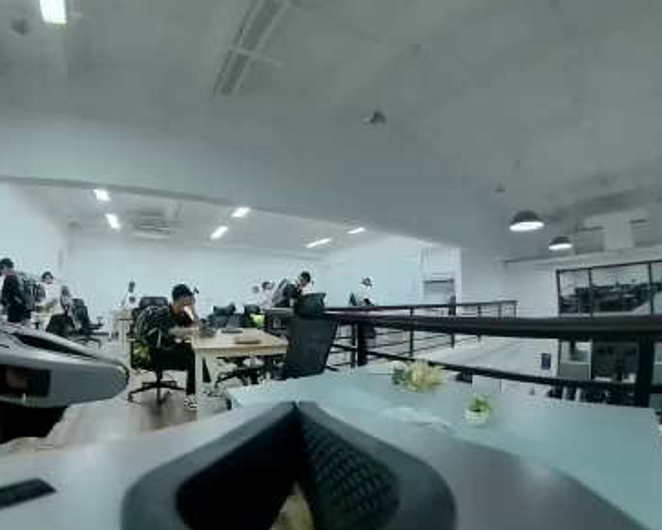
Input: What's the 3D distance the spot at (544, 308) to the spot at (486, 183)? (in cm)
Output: approximately 353 cm
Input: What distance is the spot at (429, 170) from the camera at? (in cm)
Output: approximately 436 cm
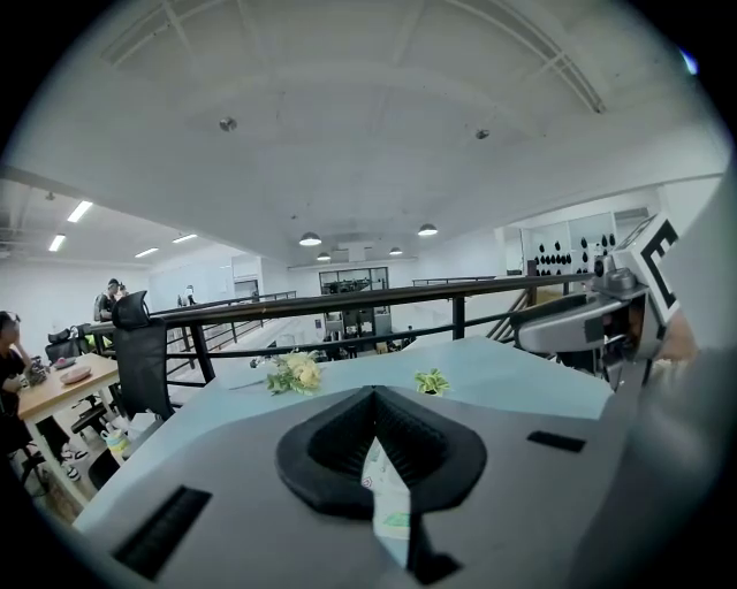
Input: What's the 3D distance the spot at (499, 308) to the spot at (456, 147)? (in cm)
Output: approximately 306 cm
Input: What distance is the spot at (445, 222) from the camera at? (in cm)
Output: approximately 503 cm
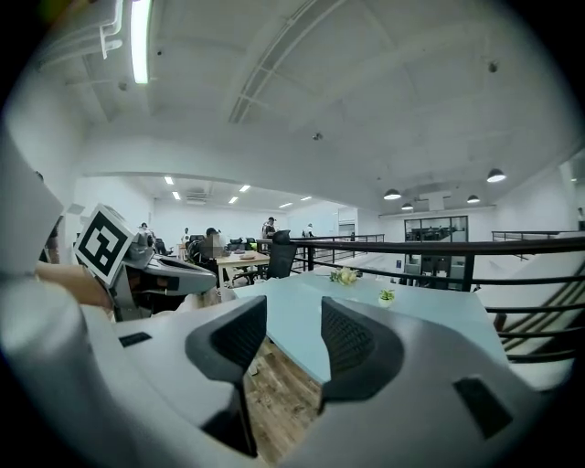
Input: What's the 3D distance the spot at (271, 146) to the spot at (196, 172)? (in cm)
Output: approximately 166 cm
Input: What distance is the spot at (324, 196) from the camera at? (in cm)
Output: approximately 386 cm
